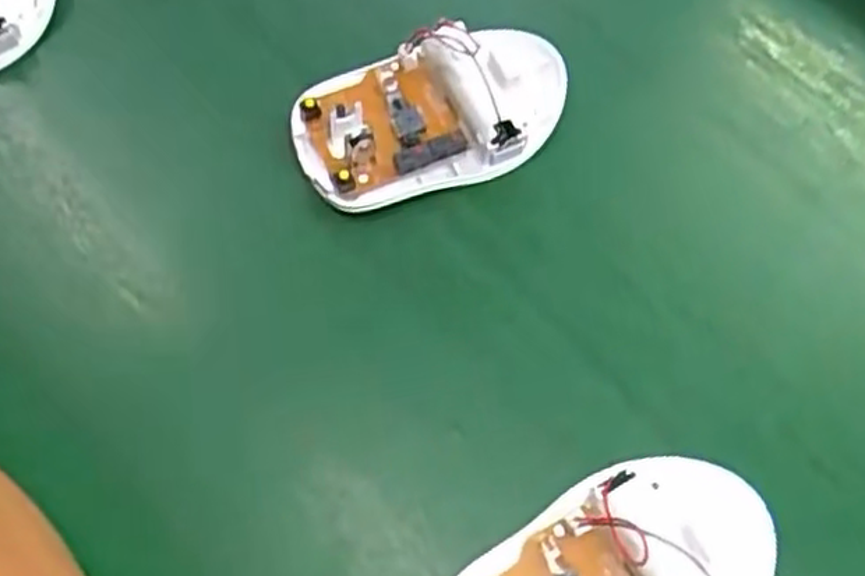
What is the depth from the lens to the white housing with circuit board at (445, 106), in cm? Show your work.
Edges: (299, 166), (564, 59)
True size across the view ≈ 10.0 cm
Size in pixels = √((564 - 299)² + (166 - 59)²) = 286 px
Focal length ≈ 920 px
Depth = focal length × true size / size in pixels = 920 × 10.0 / 286 = 32.2 cm
